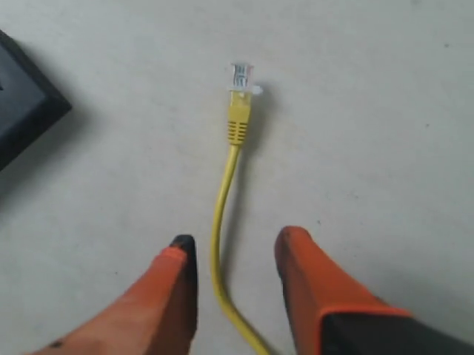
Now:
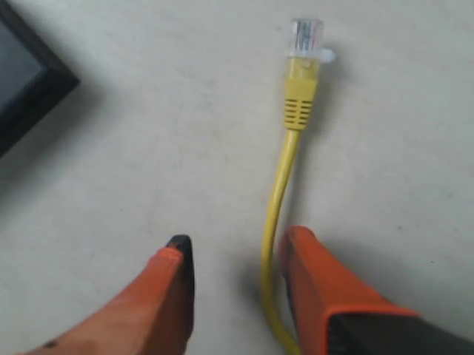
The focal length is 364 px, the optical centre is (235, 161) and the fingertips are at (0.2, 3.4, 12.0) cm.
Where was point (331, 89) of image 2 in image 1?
[265, 116]
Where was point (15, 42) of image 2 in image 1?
[25, 76]
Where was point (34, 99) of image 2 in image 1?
[36, 119]
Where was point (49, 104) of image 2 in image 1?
[47, 124]
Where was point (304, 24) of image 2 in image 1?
[239, 67]
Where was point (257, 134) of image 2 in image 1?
[208, 149]
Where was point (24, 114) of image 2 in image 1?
[27, 131]
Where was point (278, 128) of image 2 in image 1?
[224, 144]
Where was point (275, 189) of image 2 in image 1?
[221, 191]
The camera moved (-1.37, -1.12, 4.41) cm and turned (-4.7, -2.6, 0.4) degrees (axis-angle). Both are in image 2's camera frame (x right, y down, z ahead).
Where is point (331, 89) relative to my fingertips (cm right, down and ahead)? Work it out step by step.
Same point in image 1: (265, 116)
Lens distortion: small
With the camera's turn undone = (265, 116) rotated by (4.7, 2.6, -0.4) degrees = (282, 85)
Parallax in x = 282 - 331 = -49 px
Pixels from centre = 282 - 235 = 47 px
Depth = (focal length · move right - pixels from centre · move ahead) / parallax = (364 · (-1.37) - 47 · 4.41) / (-49) = (-498.68 - 207.27) / (-49) = -705.95 / (-49) = 14.4 cm
Right of the camera = (x - centre x) · depth / focal length = (331 - 235) · 14.4 / 364 = 3.8 cm
Down from the camera = (y - centre y) · depth / focal length = (89 - 161) · 14.4 / 364 = -2.8 cm
Offset = (right, down, depth) - fingertips = (3.8, -2.8, 14.4) - (0.2, 3.4, 12.0) = (3.6, -6.2, 2.4) cm
Between the fingers? no
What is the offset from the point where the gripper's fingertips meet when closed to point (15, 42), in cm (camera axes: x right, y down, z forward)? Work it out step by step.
Same point in image 1: (25, 76)
Lens distortion: small
With the camera's turn undone = (25, 76) rotated by (4.7, 2.6, -0.4) degrees = (41, 48)
Parallax in x = 41 - 15 = 26 px
Pixels from centre = 41 - 235 = -194 px
Depth = (focal length · move right - pixels from centre · move ahead) / parallax = (364 · (-1.37) - (-194) · 4.41) / 26 = (-498.68 - (-855.54)) / 26 = 356.86 / 26 = 13.7 cm
Right of the camera = (x - centre x) · depth / focal length = (15 - 235) · 13.7 / 364 = -8.3 cm
Down from the camera = (y - centre y) · depth / focal length = (42 - 161) · 13.7 / 364 = -4.5 cm
Offset = (right, down, depth) - fingertips = (-8.3, -4.5, 13.7) - (0.2, 3.4, 12.0) = (-8.5, -7.9, 1.7) cm
Between the fingers? no
